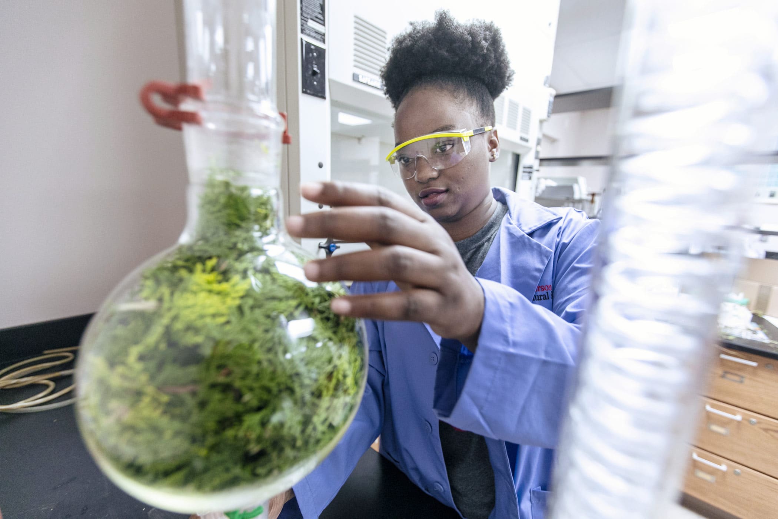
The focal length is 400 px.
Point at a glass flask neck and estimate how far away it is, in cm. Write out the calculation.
Location: (232, 212)
Edges: (187, 211), (280, 215)
Size in the image = sqrt((280 - 187)**2 + (215 - 211)**2) = 93 px
Physical size ~ 5.9 cm
Depth = focal length * physical size / size in the image = 400 * 5.9 / 93 = 25.4 cm
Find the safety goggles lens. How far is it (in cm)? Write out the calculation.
Location: (429, 153)
Edges: (391, 164), (469, 145)
Size in the image = sqrt((469 - 391)**2 + (164 - 145)**2) = 80 px
Physical size ~ 14.3 cm
Depth = focal length * physical size / size in the image = 400 * 14.3 / 80 = 71.5 cm
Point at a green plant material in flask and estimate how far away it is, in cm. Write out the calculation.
Location: (219, 362)
Edges: (166, 506), (275, 191)
Size in the image = sqrt((275 - 166)**2 + (506 - 191)**2) = 333 px
Physical size ~ 18.5 cm
Depth = focal length * physical size / size in the image = 400 * 18.5 / 333 = 22.2 cm
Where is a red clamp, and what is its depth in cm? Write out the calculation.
Location: (176, 99)
Edges: (140, 95), (291, 135)
Size in the image = sqrt((291 - 140)**2 + (135 - 95)**2) = 156 px
Physical size ~ 9.0 cm
Depth = focal length * physical size / size in the image = 400 * 9.0 / 156 = 23.1 cm
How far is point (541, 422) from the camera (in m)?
0.376
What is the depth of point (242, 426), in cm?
20.9
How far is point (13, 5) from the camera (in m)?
0.790
